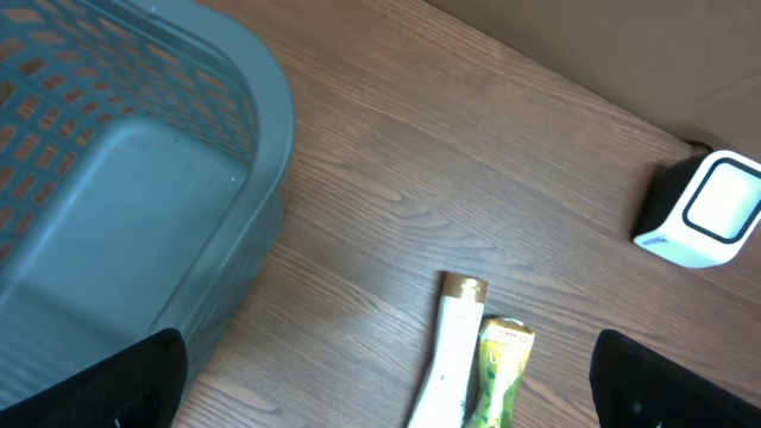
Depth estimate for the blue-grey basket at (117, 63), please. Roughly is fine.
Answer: 0.31 m.
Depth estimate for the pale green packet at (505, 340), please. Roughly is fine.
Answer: 0.42 m.
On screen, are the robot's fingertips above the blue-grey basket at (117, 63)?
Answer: No.
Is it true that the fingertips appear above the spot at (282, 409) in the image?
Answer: Yes.
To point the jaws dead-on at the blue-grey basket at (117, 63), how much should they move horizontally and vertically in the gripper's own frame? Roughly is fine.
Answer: Left: 0.22 m, up: 0.05 m.
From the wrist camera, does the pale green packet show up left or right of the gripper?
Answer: Right.
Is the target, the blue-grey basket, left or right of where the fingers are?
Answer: Left.
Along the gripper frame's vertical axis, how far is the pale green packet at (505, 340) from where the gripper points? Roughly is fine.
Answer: Down: 0.23 m.
